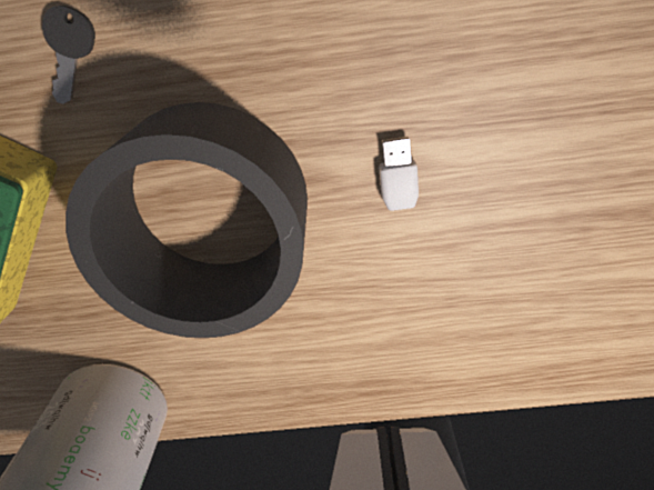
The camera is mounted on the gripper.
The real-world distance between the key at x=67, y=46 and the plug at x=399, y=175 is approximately fifteen centimetres.
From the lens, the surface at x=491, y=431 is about one hundred fifty centimetres away.
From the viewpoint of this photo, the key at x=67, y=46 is nineteen centimetres away.
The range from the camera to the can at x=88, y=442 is twenty-four centimetres.
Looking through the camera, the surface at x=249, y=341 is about twenty-eight centimetres away.
